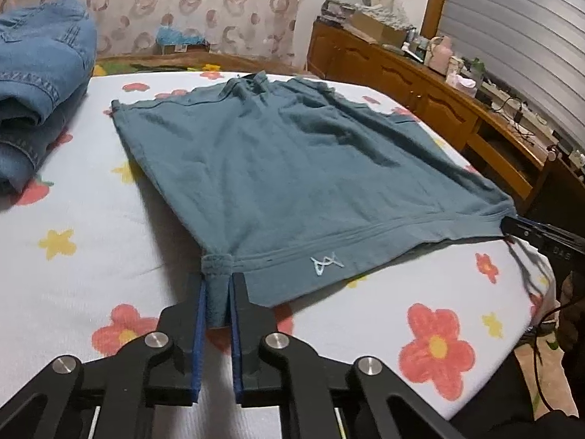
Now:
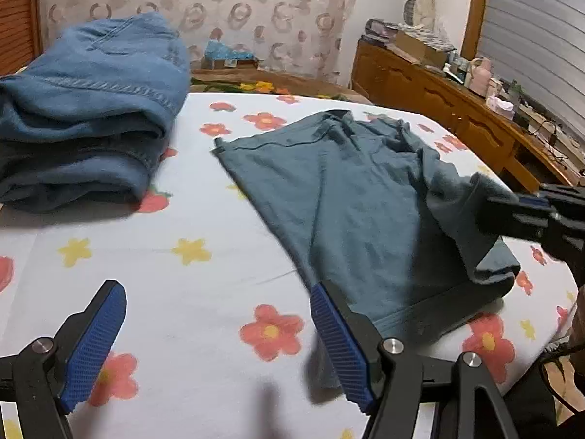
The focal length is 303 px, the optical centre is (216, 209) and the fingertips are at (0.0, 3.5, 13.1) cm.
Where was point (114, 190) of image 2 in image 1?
out of view
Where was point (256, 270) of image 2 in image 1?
[123, 263]
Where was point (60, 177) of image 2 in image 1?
out of view
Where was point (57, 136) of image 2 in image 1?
out of view
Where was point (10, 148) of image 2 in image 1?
out of view
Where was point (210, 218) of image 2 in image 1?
[86, 206]
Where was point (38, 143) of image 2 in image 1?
out of view
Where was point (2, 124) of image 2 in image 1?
out of view
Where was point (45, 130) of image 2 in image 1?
out of view
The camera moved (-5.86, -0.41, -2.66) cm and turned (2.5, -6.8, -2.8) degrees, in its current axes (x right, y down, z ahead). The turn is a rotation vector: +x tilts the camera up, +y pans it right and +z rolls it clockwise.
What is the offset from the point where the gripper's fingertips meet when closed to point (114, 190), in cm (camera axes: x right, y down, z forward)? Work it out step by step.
In image 1: out of view, so can't triangulate
Depth ≈ 21.1 cm
Right of the camera ≈ -7.4 cm
Down from the camera ≈ -1.3 cm
From the fingertips = (right, down, depth) − fingertips = (-7.4, -1.3, 21.1) − (0.0, 3.5, 13.1) = (-7.4, -4.8, 8.0) cm
Would closing now pinch that exact spot? no
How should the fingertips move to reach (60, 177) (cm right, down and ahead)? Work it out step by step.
In image 1: out of view, so can't triangulate
Depth ≈ 18.8 cm
Right of the camera ≈ -10.8 cm
Down from the camera ≈ -2.2 cm
From the fingertips = (right, down, depth) − fingertips = (-10.8, -2.2, 18.8) − (0.0, 3.5, 13.1) = (-10.8, -5.7, 5.7) cm
Would closing now pinch that exact spot? no
